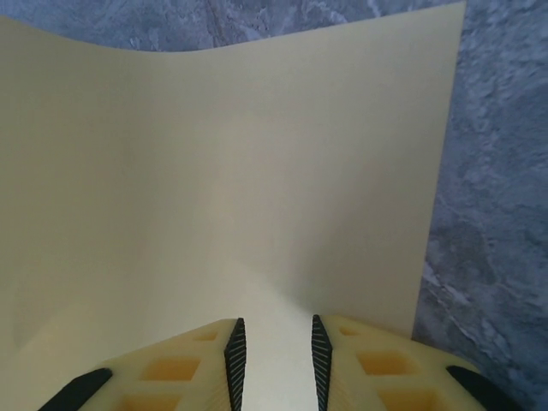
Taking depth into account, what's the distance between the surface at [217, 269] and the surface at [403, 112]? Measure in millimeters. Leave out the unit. 81
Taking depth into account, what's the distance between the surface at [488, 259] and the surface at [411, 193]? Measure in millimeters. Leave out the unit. 20
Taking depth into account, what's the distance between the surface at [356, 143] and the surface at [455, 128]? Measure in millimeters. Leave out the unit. 22
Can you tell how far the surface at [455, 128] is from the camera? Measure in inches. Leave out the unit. 2.6
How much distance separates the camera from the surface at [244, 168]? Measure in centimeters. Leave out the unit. 10.6
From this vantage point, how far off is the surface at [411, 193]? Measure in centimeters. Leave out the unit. 7.3
